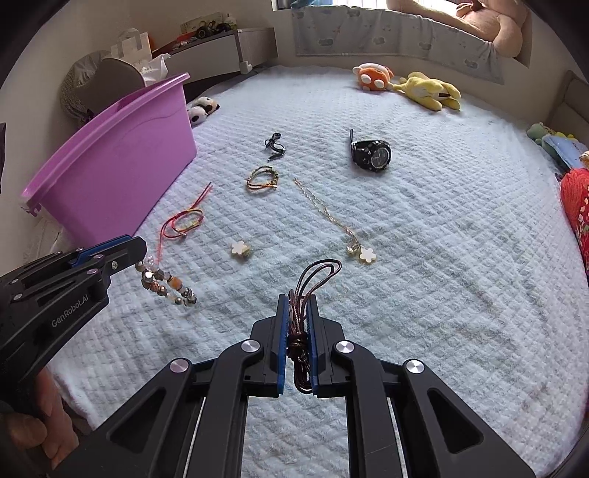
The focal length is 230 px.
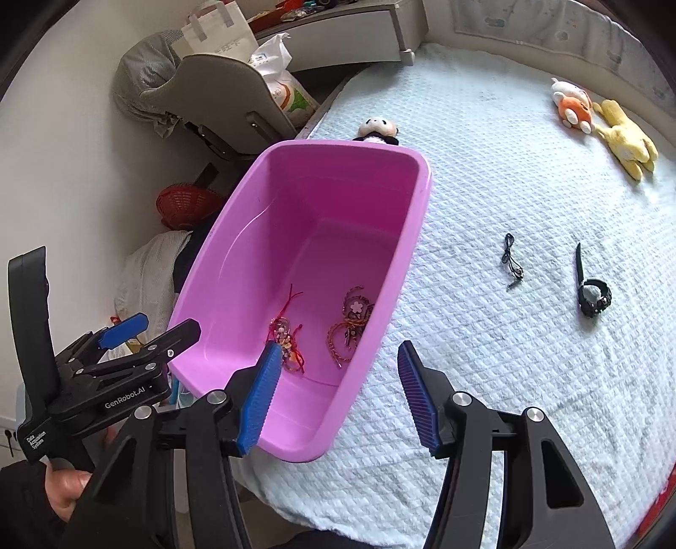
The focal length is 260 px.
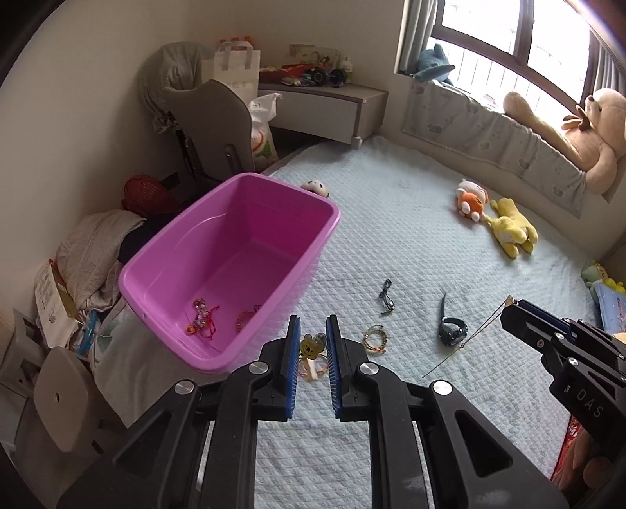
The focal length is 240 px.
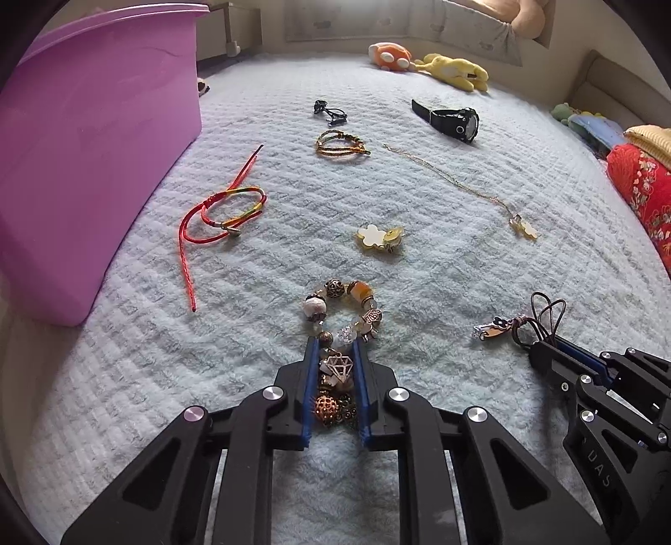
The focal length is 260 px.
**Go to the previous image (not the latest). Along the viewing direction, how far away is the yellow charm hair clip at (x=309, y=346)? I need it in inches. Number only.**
4.9

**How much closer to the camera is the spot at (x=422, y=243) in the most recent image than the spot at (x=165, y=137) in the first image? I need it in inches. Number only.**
5.7

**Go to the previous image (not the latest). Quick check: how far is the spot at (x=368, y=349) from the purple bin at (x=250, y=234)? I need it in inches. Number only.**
15.3

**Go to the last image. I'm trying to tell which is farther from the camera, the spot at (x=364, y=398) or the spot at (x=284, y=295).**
spot at (x=284, y=295)

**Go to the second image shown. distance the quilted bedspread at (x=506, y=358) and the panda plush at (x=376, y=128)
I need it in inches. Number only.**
19.7

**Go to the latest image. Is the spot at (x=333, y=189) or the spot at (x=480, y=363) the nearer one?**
spot at (x=480, y=363)

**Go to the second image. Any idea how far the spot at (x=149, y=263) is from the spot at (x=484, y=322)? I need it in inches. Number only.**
40.3

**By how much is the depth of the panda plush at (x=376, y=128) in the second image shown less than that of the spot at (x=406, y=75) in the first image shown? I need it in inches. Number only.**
12.4

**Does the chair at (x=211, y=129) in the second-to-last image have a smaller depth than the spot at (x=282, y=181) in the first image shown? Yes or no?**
No

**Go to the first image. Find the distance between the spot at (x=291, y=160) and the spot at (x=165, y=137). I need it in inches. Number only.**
9.1

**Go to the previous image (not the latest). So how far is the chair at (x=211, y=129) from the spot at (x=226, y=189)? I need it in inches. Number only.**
18.1

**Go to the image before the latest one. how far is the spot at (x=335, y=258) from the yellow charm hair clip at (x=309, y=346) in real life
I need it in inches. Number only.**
18.5

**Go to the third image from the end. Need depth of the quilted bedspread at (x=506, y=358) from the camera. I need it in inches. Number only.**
12.6

